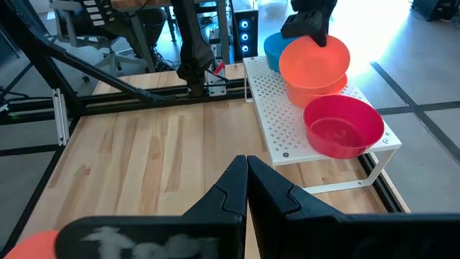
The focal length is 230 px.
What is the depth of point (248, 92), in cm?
68.9
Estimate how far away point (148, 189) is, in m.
0.514
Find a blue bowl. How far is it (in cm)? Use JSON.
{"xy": [275, 44], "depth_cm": 55.9}
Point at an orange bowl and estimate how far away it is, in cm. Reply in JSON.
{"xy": [313, 65], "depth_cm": 44.7}
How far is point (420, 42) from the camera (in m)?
2.396
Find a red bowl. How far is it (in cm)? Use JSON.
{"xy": [343, 122], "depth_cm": 41.5}
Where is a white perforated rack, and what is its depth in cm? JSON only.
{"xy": [280, 115], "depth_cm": 44.8}
